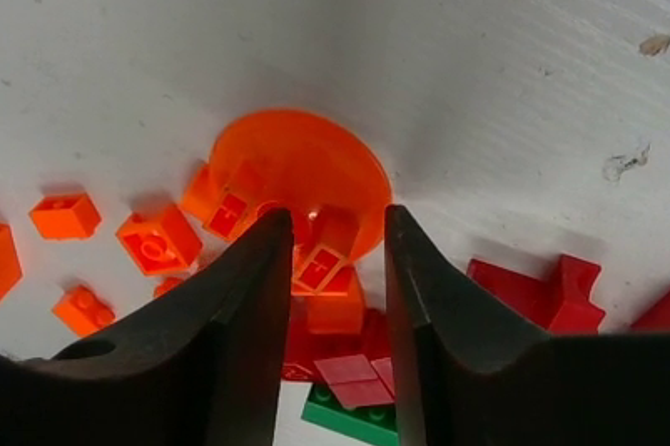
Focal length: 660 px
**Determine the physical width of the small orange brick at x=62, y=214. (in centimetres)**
1.3

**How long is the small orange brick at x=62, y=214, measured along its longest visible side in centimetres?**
1.9

